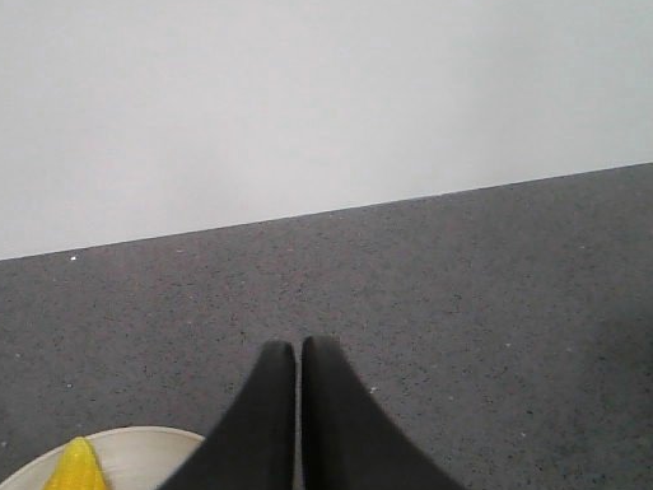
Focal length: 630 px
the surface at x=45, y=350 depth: 53.3 cm
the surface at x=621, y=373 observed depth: 49.1 cm
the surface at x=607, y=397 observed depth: 47.2 cm
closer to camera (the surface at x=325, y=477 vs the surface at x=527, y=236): the surface at x=325, y=477
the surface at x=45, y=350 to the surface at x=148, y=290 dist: 10.6 cm
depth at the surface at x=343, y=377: 9.9 cm
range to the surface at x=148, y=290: 59.6 cm
